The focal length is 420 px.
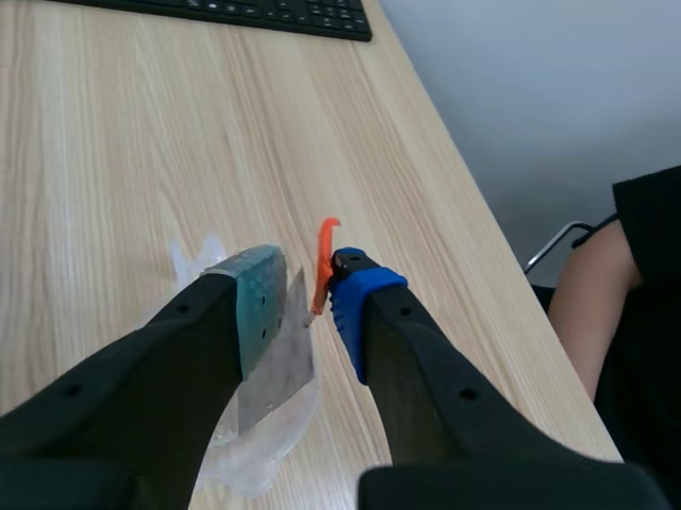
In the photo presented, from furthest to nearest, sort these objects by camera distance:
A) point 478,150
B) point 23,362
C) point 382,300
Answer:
point 478,150 > point 23,362 > point 382,300

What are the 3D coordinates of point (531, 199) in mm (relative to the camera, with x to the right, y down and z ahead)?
(341, -99, 768)

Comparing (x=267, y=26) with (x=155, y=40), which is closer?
(x=155, y=40)

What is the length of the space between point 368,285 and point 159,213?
0.869 ft

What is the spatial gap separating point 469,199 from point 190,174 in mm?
278

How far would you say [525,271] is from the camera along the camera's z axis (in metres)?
0.652

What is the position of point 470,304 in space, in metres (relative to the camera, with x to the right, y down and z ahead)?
(0.112, 0.047, 0.376)

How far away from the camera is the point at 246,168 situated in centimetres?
36.4

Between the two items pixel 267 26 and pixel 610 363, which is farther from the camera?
pixel 610 363

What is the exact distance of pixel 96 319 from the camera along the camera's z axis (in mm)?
267

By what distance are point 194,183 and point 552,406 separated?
356 mm

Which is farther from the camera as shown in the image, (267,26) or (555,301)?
(555,301)

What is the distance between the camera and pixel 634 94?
578 millimetres

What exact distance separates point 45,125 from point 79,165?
45mm

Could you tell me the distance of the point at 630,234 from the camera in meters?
0.496

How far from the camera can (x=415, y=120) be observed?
0.475 meters

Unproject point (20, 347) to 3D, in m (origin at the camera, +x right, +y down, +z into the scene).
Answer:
(-0.195, 0.057, 0.246)

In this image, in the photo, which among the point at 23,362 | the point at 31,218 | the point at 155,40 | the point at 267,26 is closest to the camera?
the point at 23,362

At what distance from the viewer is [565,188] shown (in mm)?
726

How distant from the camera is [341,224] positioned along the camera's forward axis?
0.370 meters

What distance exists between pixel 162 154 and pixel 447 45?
47.2cm

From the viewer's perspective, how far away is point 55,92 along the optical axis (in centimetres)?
33.6

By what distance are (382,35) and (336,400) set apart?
0.458 metres
